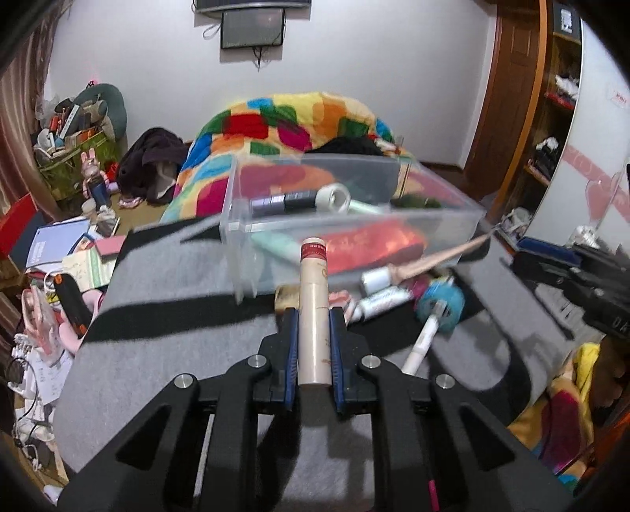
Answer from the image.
**Identify whichever of point (443, 229) and point (135, 198) lies farther from the camera.**
point (135, 198)

**Compare point (325, 125) with point (503, 211): which one is closer to the camera?**
point (325, 125)

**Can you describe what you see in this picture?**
I see my gripper holding a slim beige tube over a grey and black cloth surface, with a clear plastic bin and small items in front of it, a colourful patchwork fabric behind, and clutter around the room.

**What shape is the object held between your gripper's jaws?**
It is a slim cylinder.

**what is distance of point (188, 129) to the camera**
140 cm

**Identify whichever of the stiff beige tube at (313, 311) and point (325, 68) lies farther from the camera.**
point (325, 68)

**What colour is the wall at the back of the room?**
The back wall is white.

